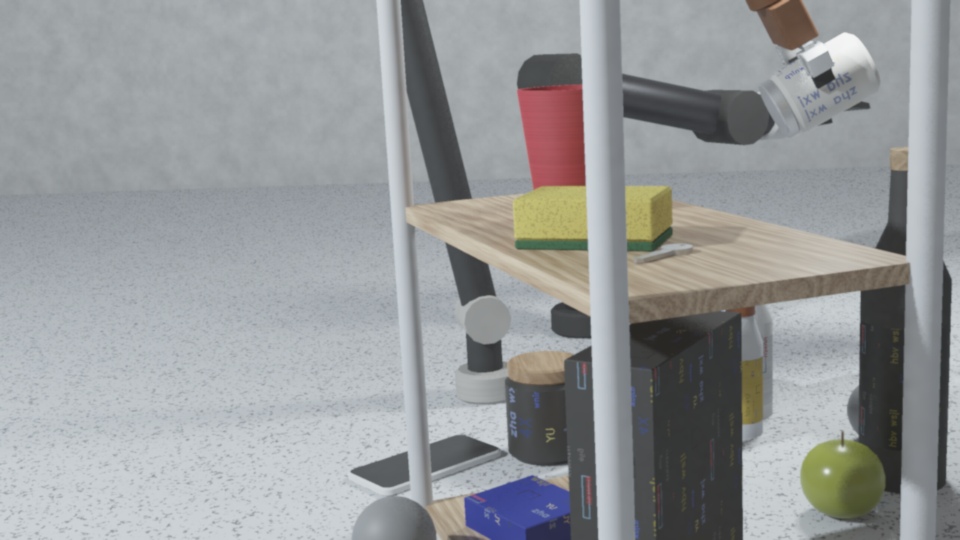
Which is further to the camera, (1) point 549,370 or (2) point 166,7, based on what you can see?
(2) point 166,7

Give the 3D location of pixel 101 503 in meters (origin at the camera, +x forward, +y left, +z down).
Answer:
(1.087, 0.360, 0.222)

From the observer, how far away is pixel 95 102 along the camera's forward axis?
11.616 feet

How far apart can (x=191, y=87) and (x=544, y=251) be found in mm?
2949

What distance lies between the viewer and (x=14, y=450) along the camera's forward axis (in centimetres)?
124.9

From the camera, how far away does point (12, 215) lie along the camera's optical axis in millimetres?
3157

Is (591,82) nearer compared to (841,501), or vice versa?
(591,82)

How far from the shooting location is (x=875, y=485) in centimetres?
94.1

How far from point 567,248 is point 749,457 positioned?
481 mm

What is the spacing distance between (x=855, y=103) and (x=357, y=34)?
222.3 centimetres

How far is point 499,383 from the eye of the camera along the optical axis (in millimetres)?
1311

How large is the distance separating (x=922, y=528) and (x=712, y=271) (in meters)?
0.196

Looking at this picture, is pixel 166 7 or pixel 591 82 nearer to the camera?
pixel 591 82

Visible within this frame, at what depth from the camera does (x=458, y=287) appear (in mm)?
1309

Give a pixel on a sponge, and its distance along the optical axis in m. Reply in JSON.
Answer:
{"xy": [567, 218], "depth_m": 0.724}

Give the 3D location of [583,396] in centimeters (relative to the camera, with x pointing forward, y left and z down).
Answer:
(72.0, -6.5, 8.0)

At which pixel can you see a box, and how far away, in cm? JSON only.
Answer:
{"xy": [520, 511], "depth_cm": 92.3}

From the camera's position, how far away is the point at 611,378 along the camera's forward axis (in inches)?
22.87

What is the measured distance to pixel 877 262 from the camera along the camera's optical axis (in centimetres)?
64.5
